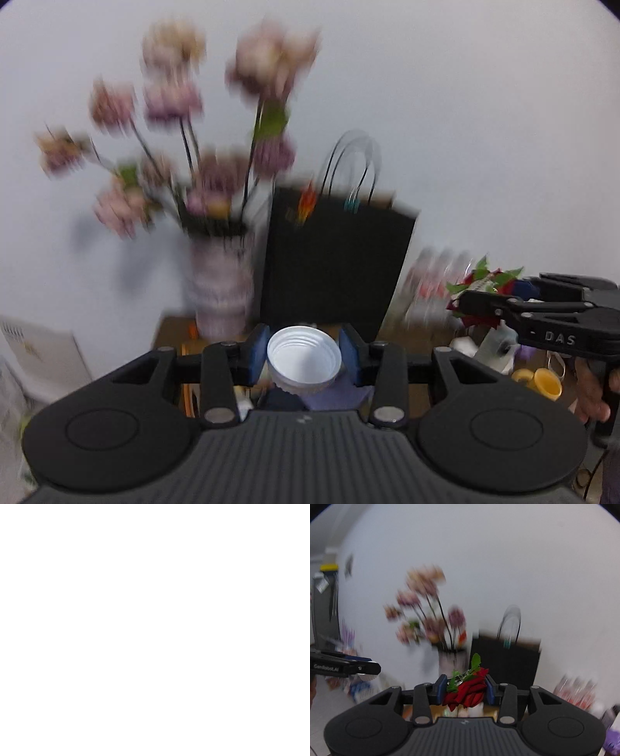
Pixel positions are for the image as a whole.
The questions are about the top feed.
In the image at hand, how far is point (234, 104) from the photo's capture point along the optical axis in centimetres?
46.2

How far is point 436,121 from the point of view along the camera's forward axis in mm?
521

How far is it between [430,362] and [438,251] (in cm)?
63.4

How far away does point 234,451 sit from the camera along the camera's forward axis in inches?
1.85

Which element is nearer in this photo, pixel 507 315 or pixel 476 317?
pixel 507 315

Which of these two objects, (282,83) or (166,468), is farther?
(282,83)

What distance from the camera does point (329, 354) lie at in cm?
13.8

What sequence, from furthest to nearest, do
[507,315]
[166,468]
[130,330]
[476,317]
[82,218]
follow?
[130,330], [82,218], [476,317], [507,315], [166,468]

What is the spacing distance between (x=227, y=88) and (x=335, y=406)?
0.598 meters

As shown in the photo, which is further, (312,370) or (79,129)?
(79,129)

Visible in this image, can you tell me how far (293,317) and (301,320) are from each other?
0.018m

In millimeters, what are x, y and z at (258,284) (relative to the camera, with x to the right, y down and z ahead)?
(-104, 55, 634)

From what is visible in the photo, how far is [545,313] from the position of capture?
0.130 m

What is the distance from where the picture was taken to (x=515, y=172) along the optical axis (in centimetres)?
59.9

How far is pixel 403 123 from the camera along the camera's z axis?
1.698ft

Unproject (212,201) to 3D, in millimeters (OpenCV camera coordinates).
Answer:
(-114, -71, 337)

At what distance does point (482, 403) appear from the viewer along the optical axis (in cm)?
5.6

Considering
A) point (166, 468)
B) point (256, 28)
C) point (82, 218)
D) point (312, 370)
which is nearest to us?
point (166, 468)

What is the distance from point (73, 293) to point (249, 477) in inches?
32.35

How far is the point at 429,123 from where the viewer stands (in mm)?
523

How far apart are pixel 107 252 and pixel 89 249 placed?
2.19 inches

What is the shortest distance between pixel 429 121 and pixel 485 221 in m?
0.315

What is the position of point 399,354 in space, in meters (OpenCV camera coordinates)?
(0.033, 0.033, 0.094)
